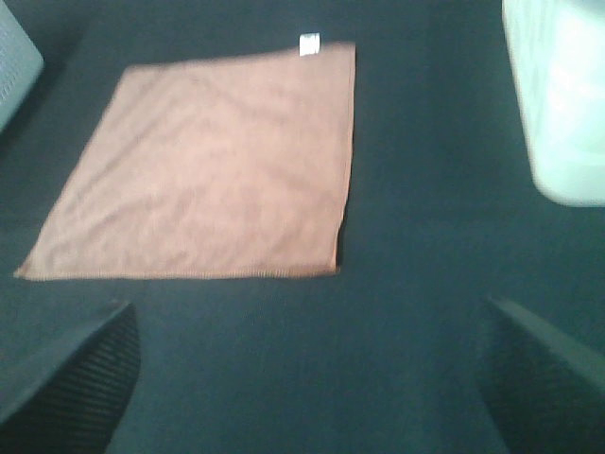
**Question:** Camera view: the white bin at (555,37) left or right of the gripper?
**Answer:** right

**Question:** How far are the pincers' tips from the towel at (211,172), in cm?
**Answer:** 41.0

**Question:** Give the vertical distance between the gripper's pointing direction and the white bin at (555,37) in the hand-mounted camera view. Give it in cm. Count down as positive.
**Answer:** -6.7

